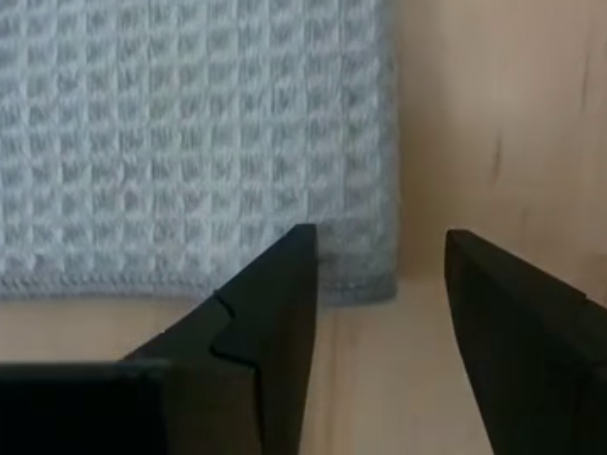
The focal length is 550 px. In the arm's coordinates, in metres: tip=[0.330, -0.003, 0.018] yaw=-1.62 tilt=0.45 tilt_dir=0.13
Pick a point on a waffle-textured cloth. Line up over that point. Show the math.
Waffle-textured cloth: pixel (92, 61)
Spot straight below the gripper: (382, 250)
Offset right in the image ≈ -0.065 m
Offset up in the image ≈ 0.041 m
Image right, in the arm's axes = (cos(yaw), sin(yaw)) = (cos(-1.62), sin(-1.62)) = (-0.049, -0.999)
Image up, in the arm's axes = (-sin(yaw), cos(yaw)) = (0.999, -0.049)
Move = offset right × image right + offset up × image up = -0.065 × (-0.049, -0.999) + 0.041 × (0.999, -0.049) = (0.044, 0.063) m
New position = tip + move = (0.330, -0.003) + (0.044, 0.063) = (0.374, 0.060) m
Length of the move = √(0.044² + 0.063²) = 0.077 m
Already lined up (within 0.02 m)? 0.077 ≥ 0.02, so no
